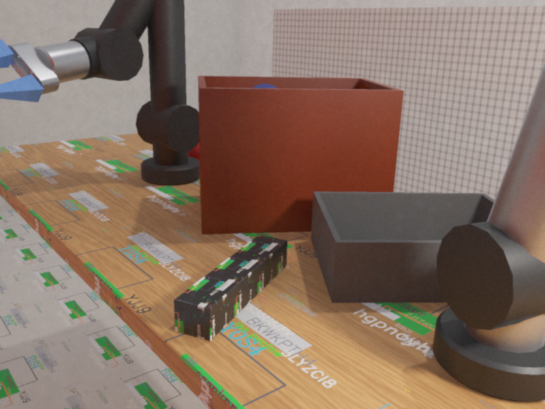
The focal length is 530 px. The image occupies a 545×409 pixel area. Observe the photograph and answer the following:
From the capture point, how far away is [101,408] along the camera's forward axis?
5.230ft

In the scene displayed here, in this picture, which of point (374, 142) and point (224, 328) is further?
point (374, 142)

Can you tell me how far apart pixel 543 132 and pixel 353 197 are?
1.283ft

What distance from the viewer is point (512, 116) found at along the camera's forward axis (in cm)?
119.2

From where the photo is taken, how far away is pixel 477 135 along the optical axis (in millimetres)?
1266

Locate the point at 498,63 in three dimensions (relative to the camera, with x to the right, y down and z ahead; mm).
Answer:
(506, -315, 1196)

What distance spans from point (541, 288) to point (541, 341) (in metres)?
0.071

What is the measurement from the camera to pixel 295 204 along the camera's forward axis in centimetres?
82.4

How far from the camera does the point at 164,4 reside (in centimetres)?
97.4

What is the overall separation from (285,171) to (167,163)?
1.150 ft

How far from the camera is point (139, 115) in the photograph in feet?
3.511

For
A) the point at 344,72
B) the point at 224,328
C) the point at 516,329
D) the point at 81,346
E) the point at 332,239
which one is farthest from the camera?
the point at 81,346

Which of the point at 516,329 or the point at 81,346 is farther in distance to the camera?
the point at 81,346

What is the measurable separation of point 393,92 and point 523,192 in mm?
394

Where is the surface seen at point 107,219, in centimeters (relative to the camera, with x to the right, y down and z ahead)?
(-26.9, 2.4, 87.1)

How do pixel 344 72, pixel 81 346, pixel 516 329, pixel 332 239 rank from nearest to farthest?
pixel 516 329 < pixel 332 239 < pixel 344 72 < pixel 81 346

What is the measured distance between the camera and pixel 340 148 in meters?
0.806

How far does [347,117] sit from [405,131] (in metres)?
0.685

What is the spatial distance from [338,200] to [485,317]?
35.1 centimetres

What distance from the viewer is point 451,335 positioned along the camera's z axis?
500mm

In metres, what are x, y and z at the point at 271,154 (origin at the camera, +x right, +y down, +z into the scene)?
(-0.002, -0.074, 0.793)

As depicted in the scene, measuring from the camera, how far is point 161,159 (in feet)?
3.501
